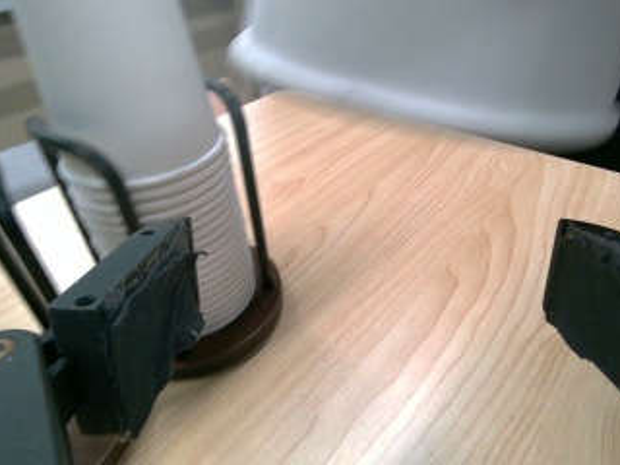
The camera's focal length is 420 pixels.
**Would you say the spot at pixel [219, 146] sits under 12 inches away from the camera?
1: No 2: Yes**
2

**Would you say the spot at pixel [562, 305] sits under 2 inches away from the camera?
1: No 2: Yes**
1

**Would you say the spot at pixel [512, 171] sits under 24 inches away from the camera?
1: No 2: Yes**
2

**Would you say the spot at pixel [464, 136] sits under 40 inches away from the camera?
1: Yes 2: No**
1

**Would you say the spot at pixel [593, 374] sits under 20 inches away from the camera?
1: No 2: Yes**
2

